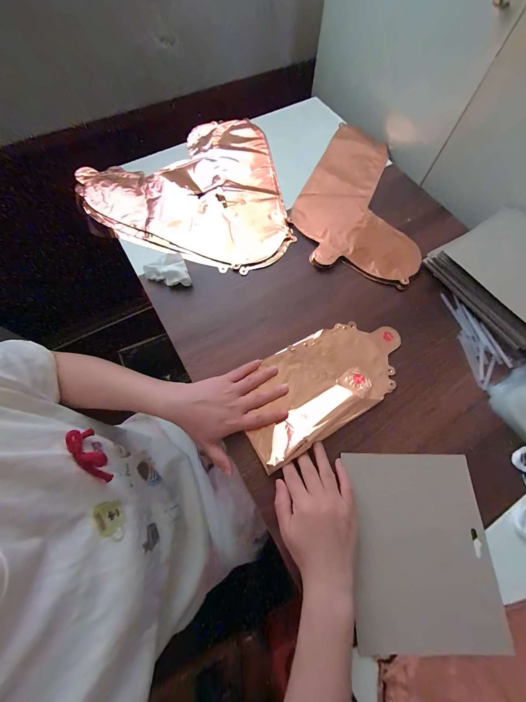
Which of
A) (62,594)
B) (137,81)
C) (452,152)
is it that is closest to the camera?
(62,594)

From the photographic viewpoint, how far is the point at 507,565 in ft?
0.974

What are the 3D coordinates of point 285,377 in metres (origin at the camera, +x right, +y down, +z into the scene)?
(0.032, 0.038, 0.374)

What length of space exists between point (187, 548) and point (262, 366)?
285mm

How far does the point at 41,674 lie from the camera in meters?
0.161

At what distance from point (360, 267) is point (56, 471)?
487mm

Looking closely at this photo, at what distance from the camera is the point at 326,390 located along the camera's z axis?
35.9 cm

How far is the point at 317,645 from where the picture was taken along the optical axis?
0.245 m

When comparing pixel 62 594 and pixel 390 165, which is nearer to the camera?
pixel 62 594

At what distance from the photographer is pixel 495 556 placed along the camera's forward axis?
0.985 feet

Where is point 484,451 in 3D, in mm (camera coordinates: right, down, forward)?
(299, 136, 348)

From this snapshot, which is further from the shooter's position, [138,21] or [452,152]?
[138,21]

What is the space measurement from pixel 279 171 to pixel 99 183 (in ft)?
1.639

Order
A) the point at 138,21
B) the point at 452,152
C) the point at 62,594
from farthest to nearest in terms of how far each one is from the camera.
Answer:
the point at 138,21 → the point at 452,152 → the point at 62,594

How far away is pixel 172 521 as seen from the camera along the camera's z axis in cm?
37.3

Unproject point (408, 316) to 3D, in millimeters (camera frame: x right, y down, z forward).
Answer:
(233, -55, 413)

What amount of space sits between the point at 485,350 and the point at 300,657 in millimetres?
443

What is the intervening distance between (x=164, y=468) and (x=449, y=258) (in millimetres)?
580

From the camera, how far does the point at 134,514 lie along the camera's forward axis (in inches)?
11.25

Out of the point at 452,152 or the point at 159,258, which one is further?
the point at 452,152

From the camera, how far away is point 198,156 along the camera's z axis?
1.841ft

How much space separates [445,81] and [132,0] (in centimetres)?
64.6

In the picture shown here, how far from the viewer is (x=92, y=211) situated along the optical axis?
48.7 cm
